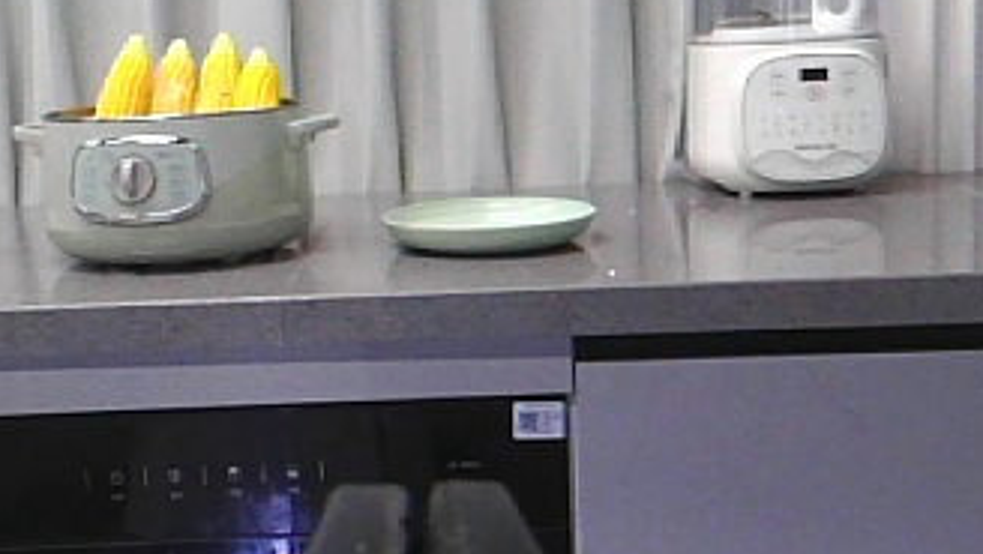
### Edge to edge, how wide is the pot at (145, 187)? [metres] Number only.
0.12

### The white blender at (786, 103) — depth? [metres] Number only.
1.54

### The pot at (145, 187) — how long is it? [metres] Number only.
0.23

